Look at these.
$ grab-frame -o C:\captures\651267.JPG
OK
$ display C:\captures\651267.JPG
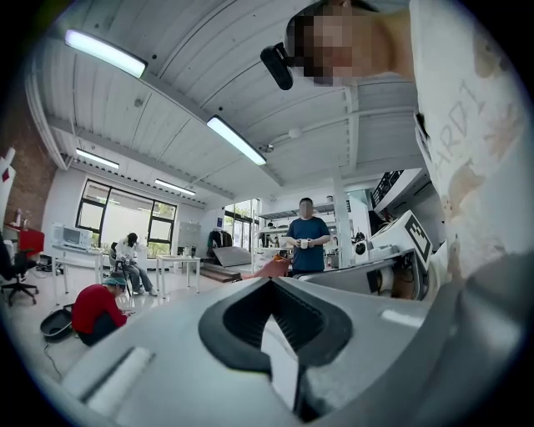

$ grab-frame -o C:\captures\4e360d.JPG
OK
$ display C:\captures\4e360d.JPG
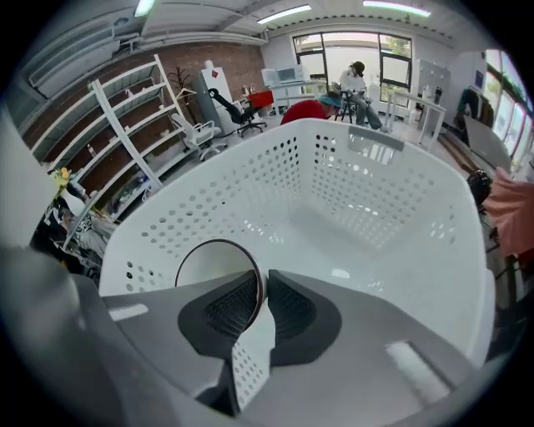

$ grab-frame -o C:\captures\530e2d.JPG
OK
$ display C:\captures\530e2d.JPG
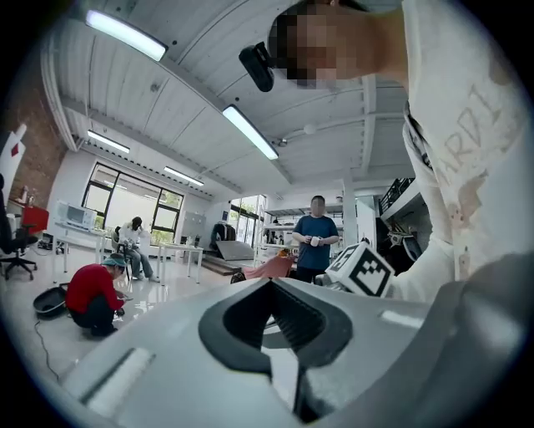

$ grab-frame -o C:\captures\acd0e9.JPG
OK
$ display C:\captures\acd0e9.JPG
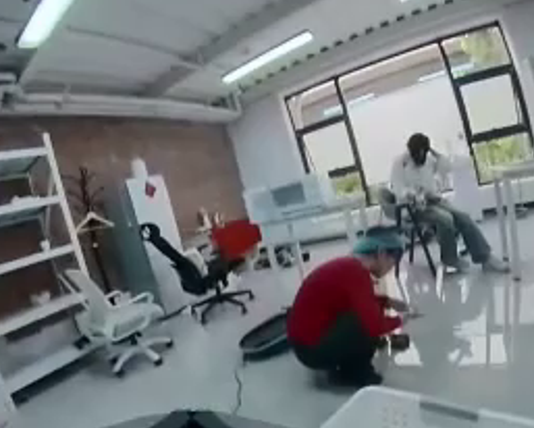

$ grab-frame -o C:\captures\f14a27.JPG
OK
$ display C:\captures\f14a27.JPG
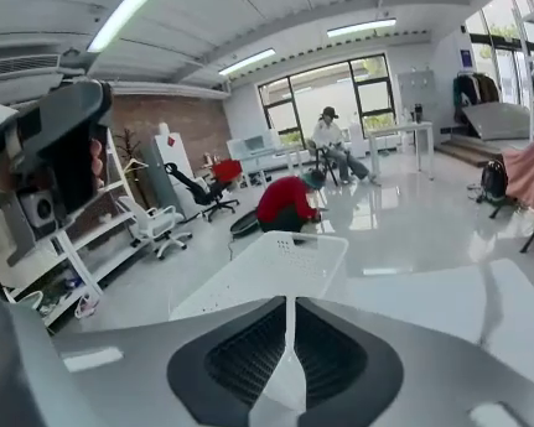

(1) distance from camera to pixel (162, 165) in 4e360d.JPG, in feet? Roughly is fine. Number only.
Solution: 7
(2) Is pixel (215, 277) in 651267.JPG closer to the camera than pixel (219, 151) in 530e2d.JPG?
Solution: No.
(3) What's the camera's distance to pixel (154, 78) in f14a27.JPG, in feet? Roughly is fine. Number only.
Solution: 10
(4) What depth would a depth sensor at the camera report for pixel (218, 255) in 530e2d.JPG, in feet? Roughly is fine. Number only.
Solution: 16
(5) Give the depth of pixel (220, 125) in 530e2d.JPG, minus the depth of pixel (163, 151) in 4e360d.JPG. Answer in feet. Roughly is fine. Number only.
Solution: -1
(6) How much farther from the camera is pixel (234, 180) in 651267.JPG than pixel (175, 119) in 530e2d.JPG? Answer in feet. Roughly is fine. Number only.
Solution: 6
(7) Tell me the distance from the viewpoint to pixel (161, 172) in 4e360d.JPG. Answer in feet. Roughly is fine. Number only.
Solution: 6
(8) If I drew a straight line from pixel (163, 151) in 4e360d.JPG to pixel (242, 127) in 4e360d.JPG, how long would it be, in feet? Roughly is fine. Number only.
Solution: 6
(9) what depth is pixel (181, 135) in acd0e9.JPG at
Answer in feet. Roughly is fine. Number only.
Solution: 16
